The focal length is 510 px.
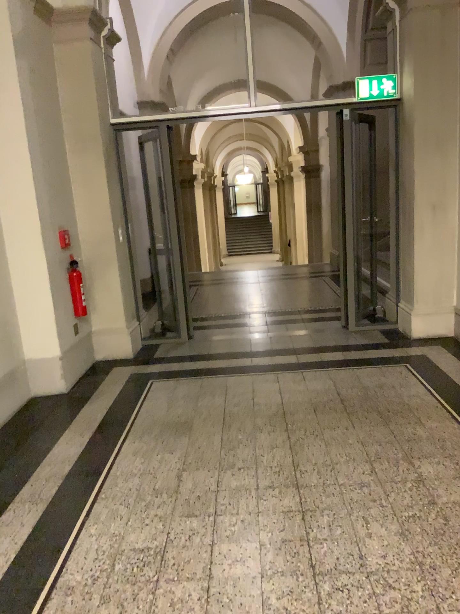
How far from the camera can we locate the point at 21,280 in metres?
3.81

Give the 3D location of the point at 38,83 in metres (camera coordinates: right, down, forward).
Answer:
(-1.48, -1.68, 3.98)

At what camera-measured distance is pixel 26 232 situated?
12.3 ft

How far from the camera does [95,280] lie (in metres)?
4.73

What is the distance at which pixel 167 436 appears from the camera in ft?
10.3

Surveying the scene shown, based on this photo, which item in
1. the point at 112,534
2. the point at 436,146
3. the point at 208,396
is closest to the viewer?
the point at 112,534

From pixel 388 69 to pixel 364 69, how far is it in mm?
261

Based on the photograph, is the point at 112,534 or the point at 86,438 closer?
the point at 112,534

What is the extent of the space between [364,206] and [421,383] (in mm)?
1953

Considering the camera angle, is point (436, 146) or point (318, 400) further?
point (436, 146)

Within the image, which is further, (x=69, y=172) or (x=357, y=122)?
(x=357, y=122)

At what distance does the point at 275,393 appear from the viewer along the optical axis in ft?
12.1

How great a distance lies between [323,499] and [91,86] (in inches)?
149

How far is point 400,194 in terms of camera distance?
4.67 m

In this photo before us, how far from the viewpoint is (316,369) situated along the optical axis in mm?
4125

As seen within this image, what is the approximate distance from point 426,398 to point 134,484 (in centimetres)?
199

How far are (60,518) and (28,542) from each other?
181 mm

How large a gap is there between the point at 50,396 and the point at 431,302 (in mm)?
3344

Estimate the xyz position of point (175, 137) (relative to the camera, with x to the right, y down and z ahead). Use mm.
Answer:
(-525, -1588, 4977)

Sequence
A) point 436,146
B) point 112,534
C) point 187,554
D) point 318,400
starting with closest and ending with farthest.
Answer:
point 187,554, point 112,534, point 318,400, point 436,146

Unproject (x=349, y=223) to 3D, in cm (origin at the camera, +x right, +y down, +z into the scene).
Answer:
(116, -74, 491)

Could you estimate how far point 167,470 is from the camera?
276 cm

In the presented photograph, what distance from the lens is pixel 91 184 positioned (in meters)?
4.53
